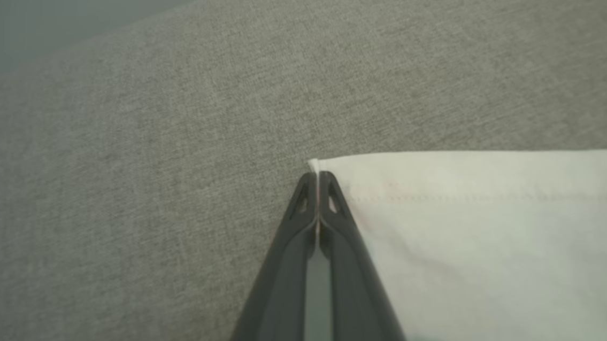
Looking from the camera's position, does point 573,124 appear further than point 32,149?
No

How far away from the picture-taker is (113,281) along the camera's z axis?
0.090 metres

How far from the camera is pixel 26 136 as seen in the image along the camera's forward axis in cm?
11.8

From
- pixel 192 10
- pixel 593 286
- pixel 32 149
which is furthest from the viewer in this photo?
pixel 192 10

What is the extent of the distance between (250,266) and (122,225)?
51 mm

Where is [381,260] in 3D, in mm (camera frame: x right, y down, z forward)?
(26, 29, 85)

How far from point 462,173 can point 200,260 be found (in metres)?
0.096

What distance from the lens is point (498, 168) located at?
9.1cm

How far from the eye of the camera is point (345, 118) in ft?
0.334

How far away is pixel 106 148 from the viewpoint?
0.109 metres

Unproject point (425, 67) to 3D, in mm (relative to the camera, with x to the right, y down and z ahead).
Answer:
(51, -44, 107)

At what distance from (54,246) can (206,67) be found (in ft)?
0.309

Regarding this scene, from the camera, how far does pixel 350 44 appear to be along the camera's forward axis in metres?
0.116

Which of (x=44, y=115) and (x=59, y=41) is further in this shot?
(x=59, y=41)

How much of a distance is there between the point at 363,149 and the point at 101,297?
0.106 m

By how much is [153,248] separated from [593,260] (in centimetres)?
14.7

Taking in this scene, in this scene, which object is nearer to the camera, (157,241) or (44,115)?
(157,241)

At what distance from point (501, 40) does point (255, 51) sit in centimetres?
11.0

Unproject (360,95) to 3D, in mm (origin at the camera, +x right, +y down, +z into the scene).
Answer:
(23, -30, 105)

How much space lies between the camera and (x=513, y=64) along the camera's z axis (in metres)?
0.103

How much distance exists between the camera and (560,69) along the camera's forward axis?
10.0cm

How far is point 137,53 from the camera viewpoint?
13.1 cm

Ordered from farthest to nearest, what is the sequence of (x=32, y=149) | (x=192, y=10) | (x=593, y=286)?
(x=192, y=10) > (x=32, y=149) > (x=593, y=286)
